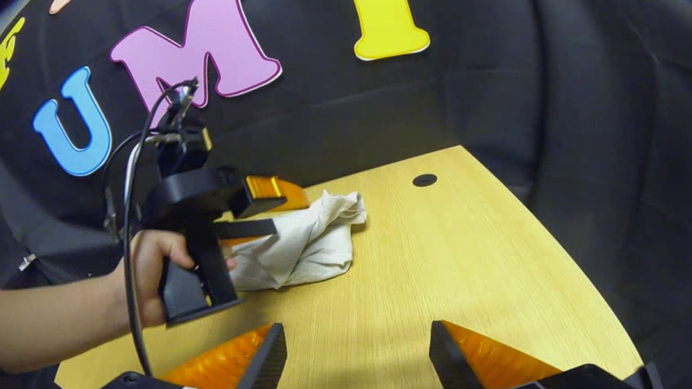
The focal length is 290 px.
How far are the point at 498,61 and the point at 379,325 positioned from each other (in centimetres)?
61.5

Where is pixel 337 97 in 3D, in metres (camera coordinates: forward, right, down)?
(0.582, -0.018, -0.237)

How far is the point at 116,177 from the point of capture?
2.045 ft

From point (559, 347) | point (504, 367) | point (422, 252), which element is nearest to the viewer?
point (504, 367)

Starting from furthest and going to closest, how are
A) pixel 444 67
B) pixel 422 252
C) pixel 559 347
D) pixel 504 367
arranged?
pixel 444 67
pixel 422 252
pixel 559 347
pixel 504 367

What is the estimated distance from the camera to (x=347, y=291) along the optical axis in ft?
1.257

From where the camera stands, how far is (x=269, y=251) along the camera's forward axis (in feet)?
1.369

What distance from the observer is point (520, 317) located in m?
0.246

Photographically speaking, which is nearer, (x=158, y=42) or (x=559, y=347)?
(x=559, y=347)

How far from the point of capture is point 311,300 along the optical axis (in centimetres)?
38.9

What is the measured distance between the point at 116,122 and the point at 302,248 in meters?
0.608

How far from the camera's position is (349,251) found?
0.442 m

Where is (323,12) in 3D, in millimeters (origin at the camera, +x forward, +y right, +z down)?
(459, -47, -412)

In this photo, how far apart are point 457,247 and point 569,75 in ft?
1.430

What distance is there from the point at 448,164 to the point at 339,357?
0.491m

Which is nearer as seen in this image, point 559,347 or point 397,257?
point 559,347

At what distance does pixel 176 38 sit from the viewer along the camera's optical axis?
0.447 metres

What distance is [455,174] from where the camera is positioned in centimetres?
55.7

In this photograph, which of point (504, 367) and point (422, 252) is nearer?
point (504, 367)

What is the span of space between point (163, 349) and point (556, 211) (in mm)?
877

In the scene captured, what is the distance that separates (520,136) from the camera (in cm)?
56.4

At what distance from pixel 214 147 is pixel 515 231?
0.651 meters

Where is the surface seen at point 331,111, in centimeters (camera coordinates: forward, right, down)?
(60.3, -3.2, -20.7)
